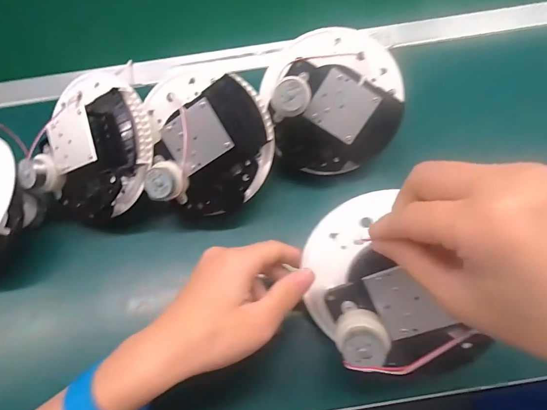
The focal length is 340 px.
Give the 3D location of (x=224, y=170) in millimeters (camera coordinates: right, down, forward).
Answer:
(-41, -28, 278)

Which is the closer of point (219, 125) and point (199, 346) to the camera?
point (199, 346)

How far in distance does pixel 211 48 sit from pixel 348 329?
1.149 m

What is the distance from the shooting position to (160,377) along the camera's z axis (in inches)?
7.14

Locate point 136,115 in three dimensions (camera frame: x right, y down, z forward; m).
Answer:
(-0.113, -0.073, 0.269)

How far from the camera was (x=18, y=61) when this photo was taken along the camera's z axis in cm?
74.9

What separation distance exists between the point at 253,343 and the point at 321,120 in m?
0.188

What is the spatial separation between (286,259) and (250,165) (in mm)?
84

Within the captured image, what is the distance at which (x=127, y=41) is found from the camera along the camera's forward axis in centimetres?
94.3

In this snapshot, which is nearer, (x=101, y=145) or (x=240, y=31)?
(x=101, y=145)

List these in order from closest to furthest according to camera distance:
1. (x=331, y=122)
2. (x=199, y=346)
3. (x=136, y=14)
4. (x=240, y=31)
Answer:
(x=199, y=346), (x=331, y=122), (x=136, y=14), (x=240, y=31)

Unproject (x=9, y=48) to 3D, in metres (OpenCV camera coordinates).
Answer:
(-0.601, -0.356, 0.726)

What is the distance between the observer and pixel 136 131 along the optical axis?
26.9cm

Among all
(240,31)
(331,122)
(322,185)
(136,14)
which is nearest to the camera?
(331,122)

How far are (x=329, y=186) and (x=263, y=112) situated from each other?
108 millimetres

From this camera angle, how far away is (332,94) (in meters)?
0.289

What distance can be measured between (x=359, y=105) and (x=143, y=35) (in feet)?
3.044

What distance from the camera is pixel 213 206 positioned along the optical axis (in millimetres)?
288

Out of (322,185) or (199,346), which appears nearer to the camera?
(199,346)

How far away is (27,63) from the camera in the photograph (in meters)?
0.767

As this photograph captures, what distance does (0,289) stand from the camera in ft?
0.910

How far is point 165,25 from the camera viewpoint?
102.5cm

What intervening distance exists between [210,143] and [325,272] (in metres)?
0.132
